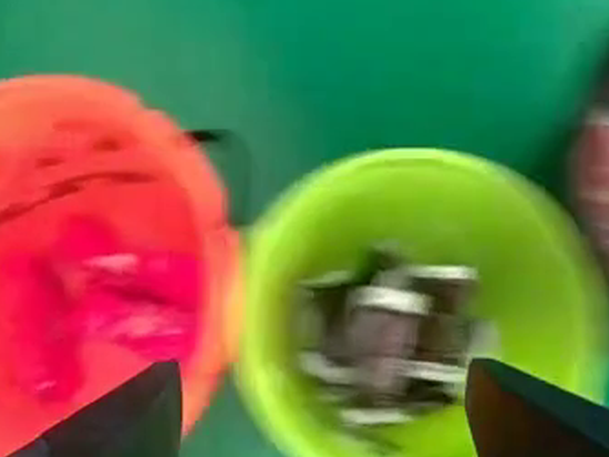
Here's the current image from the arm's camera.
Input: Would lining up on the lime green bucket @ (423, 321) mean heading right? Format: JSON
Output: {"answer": true}
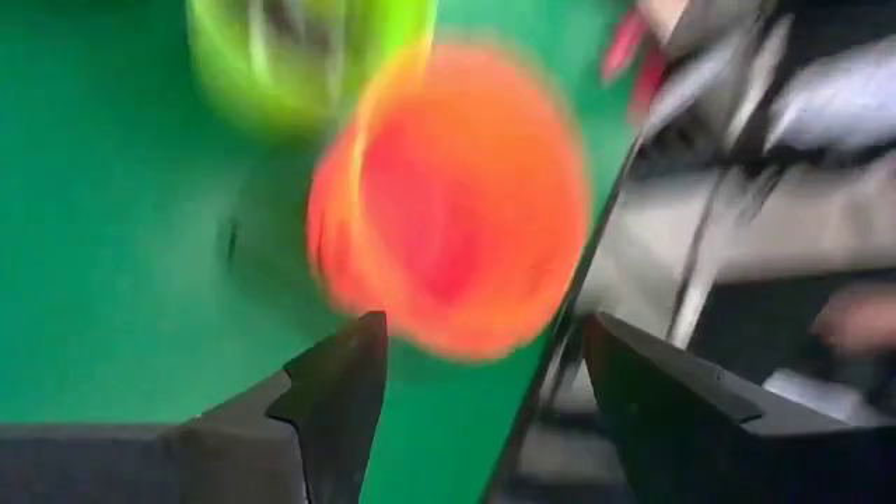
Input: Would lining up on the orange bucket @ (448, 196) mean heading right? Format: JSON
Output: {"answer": false}
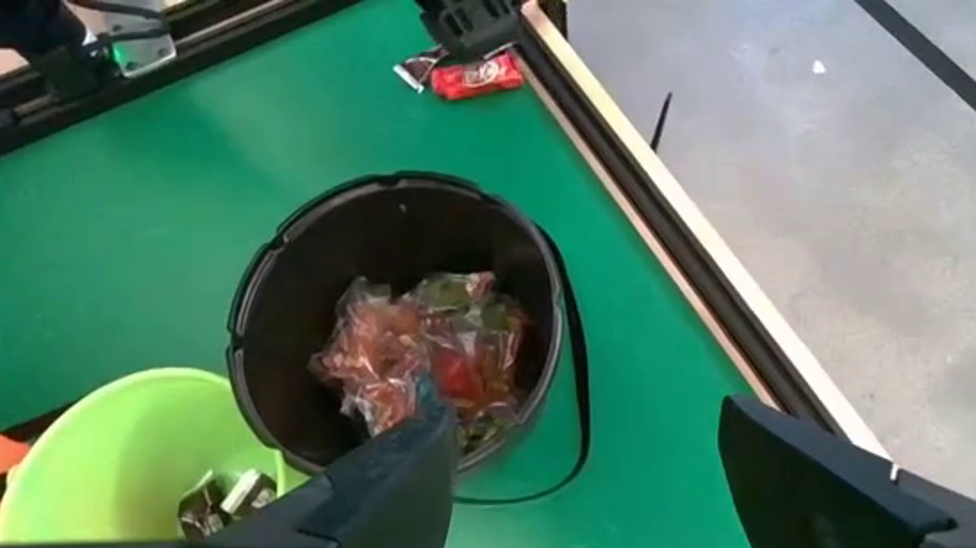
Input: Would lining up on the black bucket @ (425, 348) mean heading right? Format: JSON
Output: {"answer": false}
